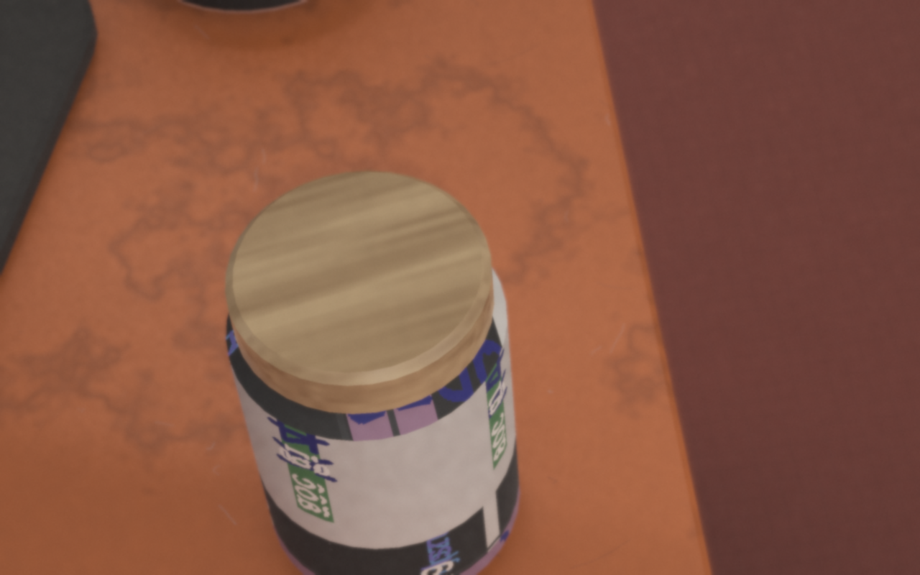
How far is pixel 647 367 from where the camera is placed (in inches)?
22.22

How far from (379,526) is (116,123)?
193 millimetres

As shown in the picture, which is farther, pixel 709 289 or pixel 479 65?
pixel 709 289

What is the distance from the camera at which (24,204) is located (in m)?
0.604

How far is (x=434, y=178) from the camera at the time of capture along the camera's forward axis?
0.608 m

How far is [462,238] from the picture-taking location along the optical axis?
46.5 centimetres

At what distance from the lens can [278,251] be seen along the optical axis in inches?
18.35

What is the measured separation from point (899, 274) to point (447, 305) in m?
0.943

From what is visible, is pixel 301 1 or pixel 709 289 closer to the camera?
pixel 301 1

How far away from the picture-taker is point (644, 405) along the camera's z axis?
1.828ft

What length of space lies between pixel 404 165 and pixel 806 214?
2.667ft

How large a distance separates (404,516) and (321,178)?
0.080 m

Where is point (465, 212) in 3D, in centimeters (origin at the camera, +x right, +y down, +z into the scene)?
(0.1, -1.7, 47.0)

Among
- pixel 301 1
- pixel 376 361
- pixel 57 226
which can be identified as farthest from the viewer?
pixel 301 1

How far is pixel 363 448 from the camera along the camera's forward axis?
46.2 cm

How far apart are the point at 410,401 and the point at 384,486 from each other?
0.096 ft

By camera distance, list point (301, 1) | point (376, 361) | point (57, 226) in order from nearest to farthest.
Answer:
1. point (376, 361)
2. point (57, 226)
3. point (301, 1)

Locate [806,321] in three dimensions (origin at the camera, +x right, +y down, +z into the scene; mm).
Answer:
(221, 22, 1336)

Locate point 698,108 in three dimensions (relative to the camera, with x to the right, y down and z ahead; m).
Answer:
(0.165, -0.124, 1.447)

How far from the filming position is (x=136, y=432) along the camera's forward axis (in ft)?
1.844

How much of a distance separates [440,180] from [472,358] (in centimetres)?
15.3

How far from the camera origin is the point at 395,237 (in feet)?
1.530

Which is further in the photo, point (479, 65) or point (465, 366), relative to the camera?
point (479, 65)
